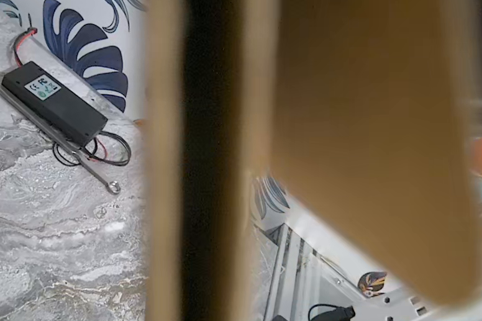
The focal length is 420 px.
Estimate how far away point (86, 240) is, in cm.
50.7
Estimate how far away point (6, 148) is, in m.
0.523
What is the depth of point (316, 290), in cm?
70.7
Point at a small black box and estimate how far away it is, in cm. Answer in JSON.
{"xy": [35, 85], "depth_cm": 58.8}
